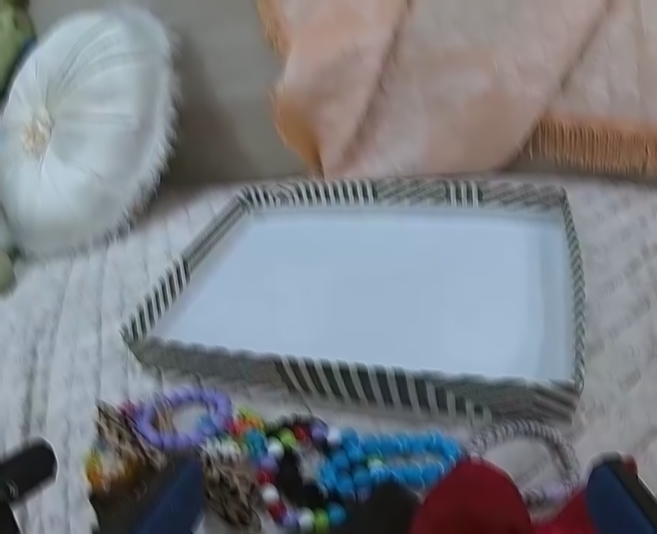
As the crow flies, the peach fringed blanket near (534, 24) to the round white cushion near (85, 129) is 21.5 inches.
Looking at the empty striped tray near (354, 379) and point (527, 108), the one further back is point (527, 108).
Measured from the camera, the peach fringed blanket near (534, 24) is 15.3 inches away.
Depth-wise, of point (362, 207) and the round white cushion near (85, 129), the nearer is point (362, 207).
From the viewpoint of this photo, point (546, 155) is 18.0 inches away.
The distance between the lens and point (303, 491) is 8.8 inches.
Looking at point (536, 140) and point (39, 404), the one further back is point (536, 140).
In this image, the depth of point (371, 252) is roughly 16.2 inches.
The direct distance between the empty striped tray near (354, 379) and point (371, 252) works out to 6.7 inches.
